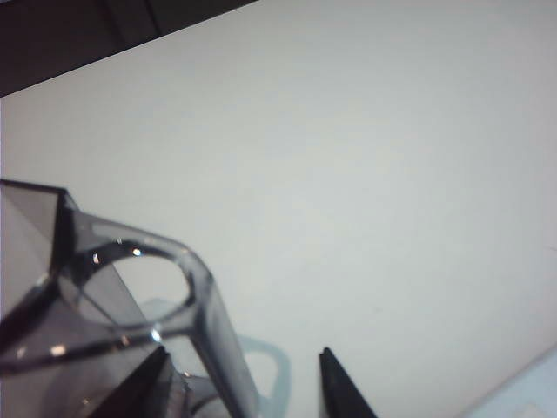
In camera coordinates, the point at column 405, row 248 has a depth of 20.0 centimetres.
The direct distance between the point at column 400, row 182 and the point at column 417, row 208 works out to 2.5 centimetres.
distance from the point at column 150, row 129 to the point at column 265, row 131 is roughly 11.9 centimetres
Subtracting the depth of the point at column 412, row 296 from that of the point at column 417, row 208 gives 4.0 centimetres.
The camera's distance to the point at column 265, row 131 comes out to 32.0 centimetres.
